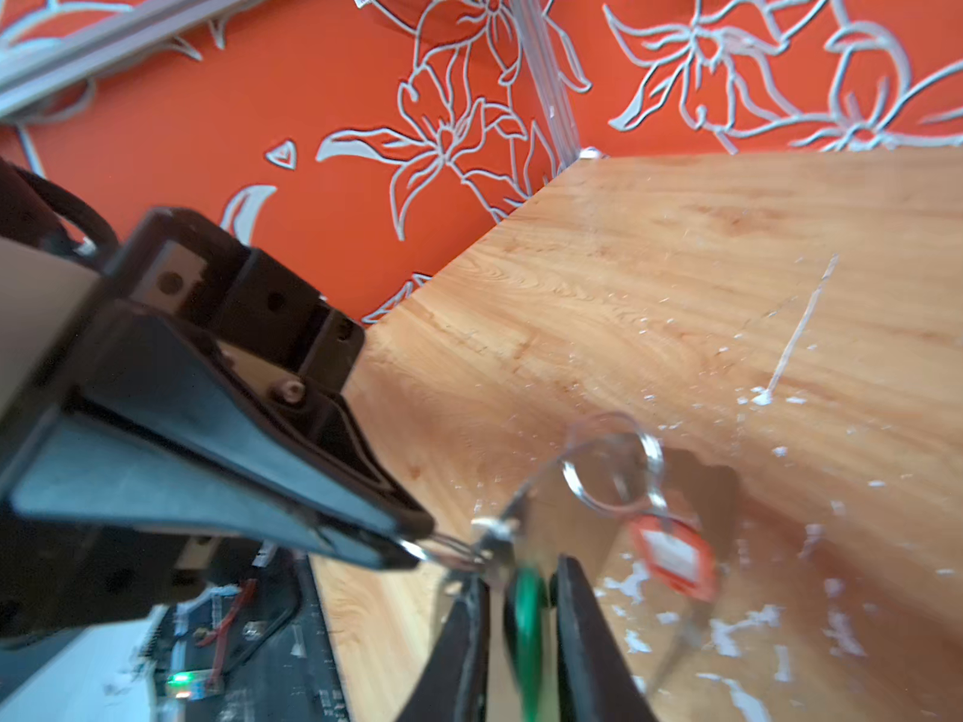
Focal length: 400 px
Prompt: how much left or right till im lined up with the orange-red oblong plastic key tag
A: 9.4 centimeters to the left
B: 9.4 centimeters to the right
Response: B

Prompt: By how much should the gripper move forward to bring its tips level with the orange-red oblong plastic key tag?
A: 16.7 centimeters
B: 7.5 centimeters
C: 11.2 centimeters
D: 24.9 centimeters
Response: C

